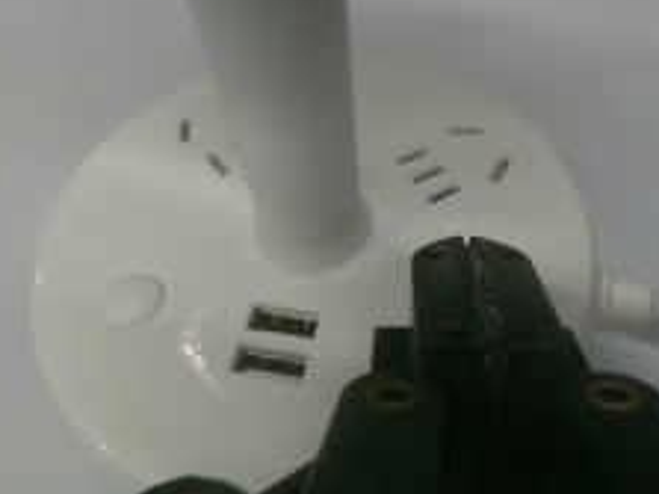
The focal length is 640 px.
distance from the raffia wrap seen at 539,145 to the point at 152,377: No raffia wrap in view
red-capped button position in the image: Not in the image
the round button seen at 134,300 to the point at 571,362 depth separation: 56 millimeters
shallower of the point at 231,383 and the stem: The stem
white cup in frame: Nope
